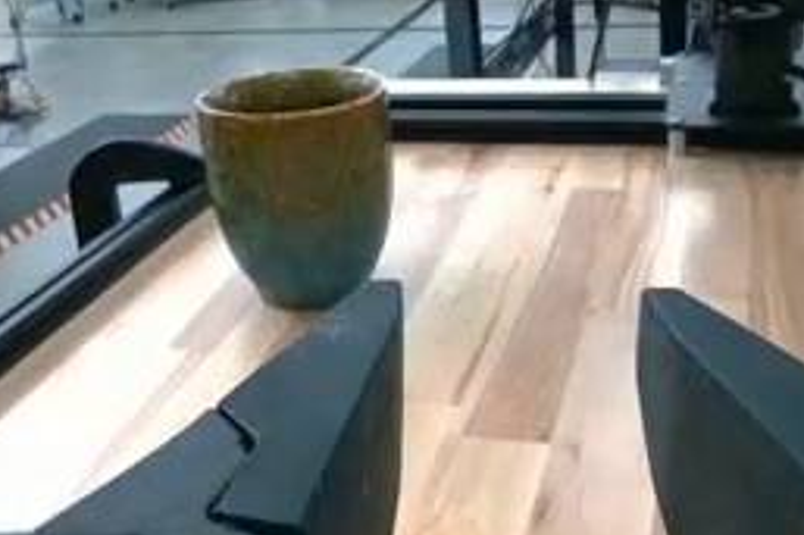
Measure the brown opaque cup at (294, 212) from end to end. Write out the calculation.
True size ≈ 13.1 cm
Edges: (294, 73), (294, 308)
Apparent size = 308 − 73 = 235 px
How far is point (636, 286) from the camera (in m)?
0.547
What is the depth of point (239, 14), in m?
5.185
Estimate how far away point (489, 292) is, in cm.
55.4
